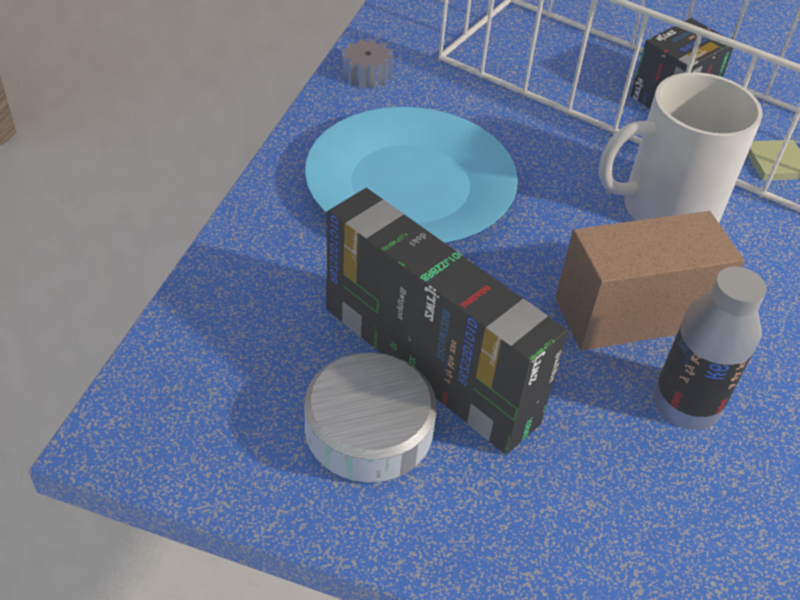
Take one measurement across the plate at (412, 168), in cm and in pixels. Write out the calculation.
Actual size ≈ 17.6 cm
Opposite edges: (314, 143), (514, 195)
Size in pixels = sqrt((514 - 314)^2 + (195 - 143)^2) = 207 px
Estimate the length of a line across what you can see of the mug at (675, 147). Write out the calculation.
Actual size ≈ 9.7 cm
Opposite edges: (624, 126), (738, 173)
Size in pixels = sqrt((738 - 624)^2 + (173 - 126)^2) = 123 px
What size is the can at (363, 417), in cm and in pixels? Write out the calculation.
Actual size ≈ 8.2 cm
Opposite edges: (305, 417), (434, 417)
Size in pixels = 434 - 305 = 129 px
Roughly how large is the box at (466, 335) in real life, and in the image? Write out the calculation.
Actual size ≈ 18.9 cm
Opposite edges: (327, 222), (547, 401)
Size in pixels = sqrt((547 - 327)^2 + (401 - 222)^2) = 284 px
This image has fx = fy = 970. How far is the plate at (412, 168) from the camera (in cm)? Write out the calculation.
Distance = focal length * actual size / size in pixels = 970 * 17.6 / 207 = 82.5 cm
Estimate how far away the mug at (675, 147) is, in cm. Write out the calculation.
Distance = focal length * actual size / size in pixels = 970 * 9.7 / 123 = 76.5 cm
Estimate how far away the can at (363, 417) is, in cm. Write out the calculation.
Distance = focal length * actual size / size in pixels = 970 * 8.2 / 129 = 61.7 cm
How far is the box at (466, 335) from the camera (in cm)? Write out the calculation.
Distance = focal length * actual size / size in pixels = 970 * 18.9 / 284 = 64.6 cm
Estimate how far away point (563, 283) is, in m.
0.718
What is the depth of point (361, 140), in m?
0.842
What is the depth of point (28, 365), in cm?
156.1
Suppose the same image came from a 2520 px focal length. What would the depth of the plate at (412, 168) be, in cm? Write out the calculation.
Distance = focal length * actual size / size in pixels = 2520 * 17.6 / 207 = 214.3 cm
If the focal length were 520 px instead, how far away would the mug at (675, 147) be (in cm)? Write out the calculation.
Distance = focal length * actual size / size in pixels = 520 * 9.7 / 123 = 41.0 cm
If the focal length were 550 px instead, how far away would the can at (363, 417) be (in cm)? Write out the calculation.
Distance = focal length * actual size / size in pixels = 550 * 8.2 / 129 = 35.0 cm
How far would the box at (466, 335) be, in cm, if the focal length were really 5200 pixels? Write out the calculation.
Distance = focal length * actual size / size in pixels = 5200 * 18.9 / 284 = 346.1 cm
